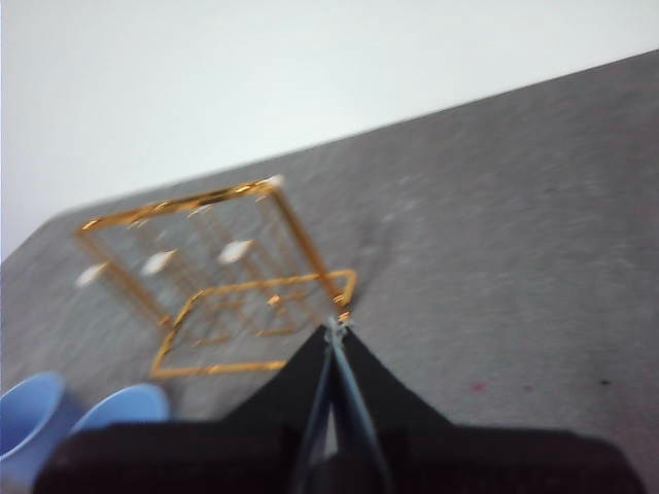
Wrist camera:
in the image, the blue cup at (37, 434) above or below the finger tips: Below.
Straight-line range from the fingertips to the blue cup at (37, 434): 34.1 centimetres.
